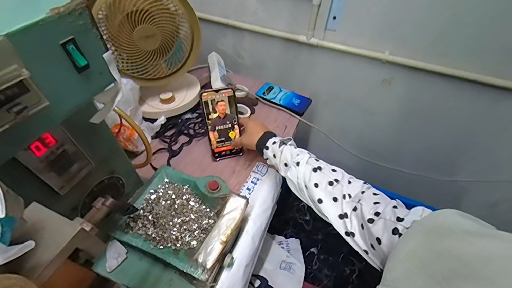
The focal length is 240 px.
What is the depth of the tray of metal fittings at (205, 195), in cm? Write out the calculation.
Edges: (112, 235), (230, 189)
Real size across the line of sight: about 22.3 cm
Apparent size = sqrt((230 - 112)^2 + (235 - 189)^2) = 127 px
Depth = focal length * real size / apparent size = 240 * 22.3 / 127 = 42.1 cm
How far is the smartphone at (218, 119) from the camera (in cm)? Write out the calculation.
Edges: (216, 88), (228, 157)
Real size across the line of sight: about 16.1 cm
Apparent size = sqrt((228 - 216)^2 + (157 - 88)^2) = 70 px
Depth = focal length * real size / apparent size = 240 * 16.1 / 70 = 55.2 cm
